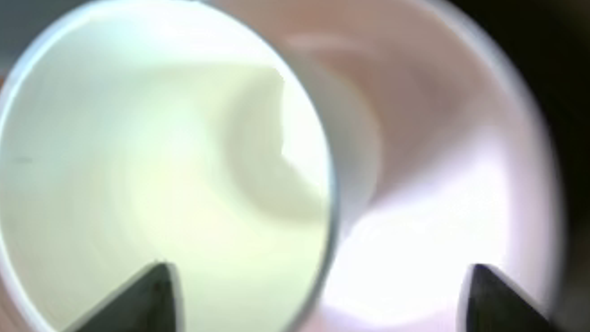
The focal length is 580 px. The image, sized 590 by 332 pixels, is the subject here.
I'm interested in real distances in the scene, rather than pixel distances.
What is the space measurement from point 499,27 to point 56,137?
124mm

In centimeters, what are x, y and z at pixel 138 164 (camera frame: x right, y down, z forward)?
(-4.0, -0.1, 15.3)

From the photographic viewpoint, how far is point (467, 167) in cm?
15.3

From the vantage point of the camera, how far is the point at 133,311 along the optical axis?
3.08 inches

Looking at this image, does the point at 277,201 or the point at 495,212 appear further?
the point at 277,201

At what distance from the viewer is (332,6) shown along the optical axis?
5.64 inches

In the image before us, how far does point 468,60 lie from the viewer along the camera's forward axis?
130 mm

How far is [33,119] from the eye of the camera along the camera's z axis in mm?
127

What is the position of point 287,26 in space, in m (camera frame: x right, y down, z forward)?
(-0.002, -0.037, 0.152)

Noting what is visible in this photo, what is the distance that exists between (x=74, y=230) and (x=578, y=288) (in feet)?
0.46

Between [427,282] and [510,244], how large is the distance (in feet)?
0.13

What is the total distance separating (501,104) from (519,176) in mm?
17

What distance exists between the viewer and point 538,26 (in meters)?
0.16

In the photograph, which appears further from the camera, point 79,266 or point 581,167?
point 581,167

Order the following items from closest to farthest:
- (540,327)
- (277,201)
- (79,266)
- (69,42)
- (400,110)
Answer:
(540,327) < (69,42) < (79,266) < (400,110) < (277,201)

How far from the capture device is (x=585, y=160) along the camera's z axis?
0.17 m

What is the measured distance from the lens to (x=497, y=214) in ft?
0.48

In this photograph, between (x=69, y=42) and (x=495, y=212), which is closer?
(x=69, y=42)

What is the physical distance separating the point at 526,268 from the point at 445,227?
35 mm

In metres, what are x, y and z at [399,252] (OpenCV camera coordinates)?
(0.032, 0.025, 0.178)

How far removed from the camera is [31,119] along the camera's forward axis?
127 millimetres

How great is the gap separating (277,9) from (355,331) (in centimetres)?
10.0

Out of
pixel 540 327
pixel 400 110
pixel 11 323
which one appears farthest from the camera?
pixel 11 323
